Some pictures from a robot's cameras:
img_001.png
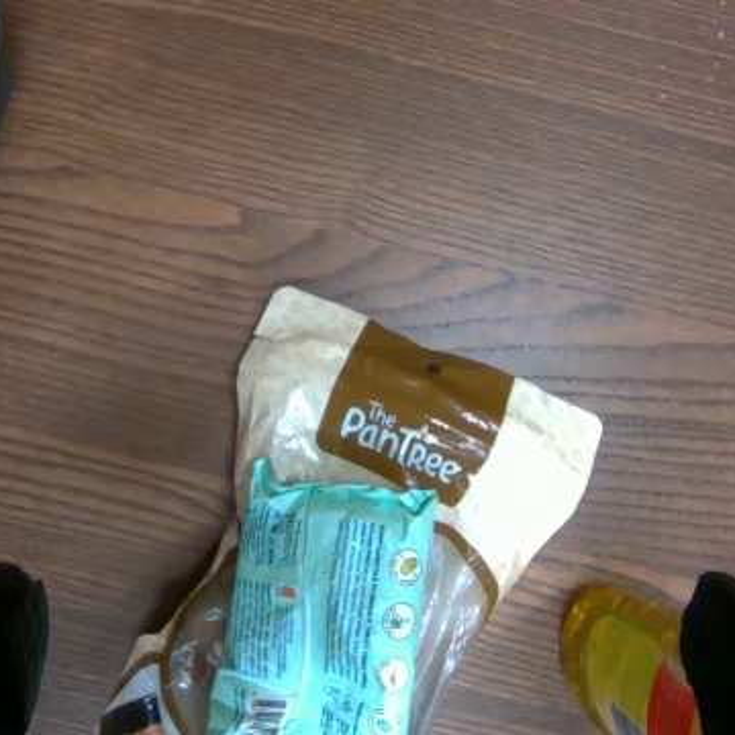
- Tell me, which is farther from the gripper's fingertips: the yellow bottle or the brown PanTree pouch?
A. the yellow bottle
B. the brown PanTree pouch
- A. the yellow bottle
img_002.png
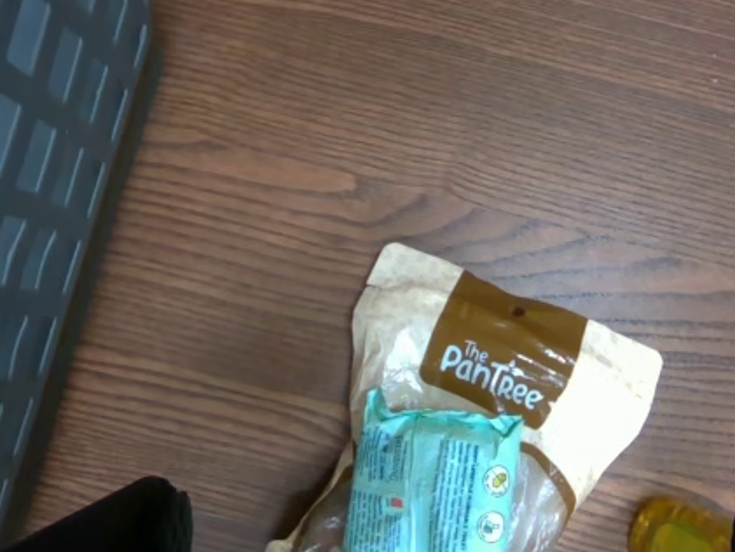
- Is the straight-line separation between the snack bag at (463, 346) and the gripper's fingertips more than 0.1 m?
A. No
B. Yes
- B. Yes
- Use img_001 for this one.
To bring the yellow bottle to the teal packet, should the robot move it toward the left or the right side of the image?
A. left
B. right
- A. left
